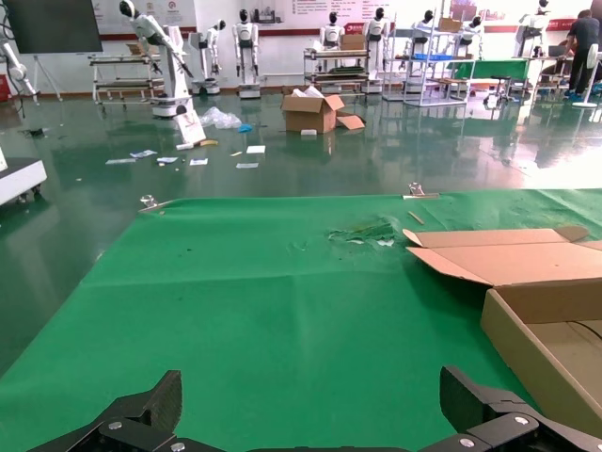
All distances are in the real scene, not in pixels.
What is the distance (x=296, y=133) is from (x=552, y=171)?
2380mm

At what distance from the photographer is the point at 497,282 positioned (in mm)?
448

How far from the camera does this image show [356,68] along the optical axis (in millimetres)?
4942

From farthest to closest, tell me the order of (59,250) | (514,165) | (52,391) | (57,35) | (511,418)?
(57,35)
(514,165)
(59,250)
(52,391)
(511,418)

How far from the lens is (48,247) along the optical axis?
2.002 metres

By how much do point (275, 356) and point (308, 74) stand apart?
524.6cm

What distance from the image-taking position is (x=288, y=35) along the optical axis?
5310 mm

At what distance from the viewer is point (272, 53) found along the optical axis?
5439 mm

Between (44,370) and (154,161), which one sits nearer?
(44,370)

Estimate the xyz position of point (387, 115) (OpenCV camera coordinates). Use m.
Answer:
(1.115, -1.368, 4.638)

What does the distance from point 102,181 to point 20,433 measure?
114.30 inches

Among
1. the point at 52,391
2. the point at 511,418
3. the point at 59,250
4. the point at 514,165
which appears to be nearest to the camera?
the point at 511,418

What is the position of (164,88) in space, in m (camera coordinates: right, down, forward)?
(-1.785, -1.808, 4.879)

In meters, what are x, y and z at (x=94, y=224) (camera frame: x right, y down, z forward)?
(-1.249, 0.002, 2.246)

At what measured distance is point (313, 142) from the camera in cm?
375.5

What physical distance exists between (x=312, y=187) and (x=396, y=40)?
3.486 meters

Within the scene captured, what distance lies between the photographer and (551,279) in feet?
1.478

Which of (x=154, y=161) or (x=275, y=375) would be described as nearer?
(x=275, y=375)

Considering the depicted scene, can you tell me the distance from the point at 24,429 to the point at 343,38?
5.474 metres

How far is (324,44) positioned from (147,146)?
2.805 metres

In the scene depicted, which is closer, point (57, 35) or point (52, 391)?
point (52, 391)

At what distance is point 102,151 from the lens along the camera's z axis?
11.604 ft

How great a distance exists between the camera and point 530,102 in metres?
4.906
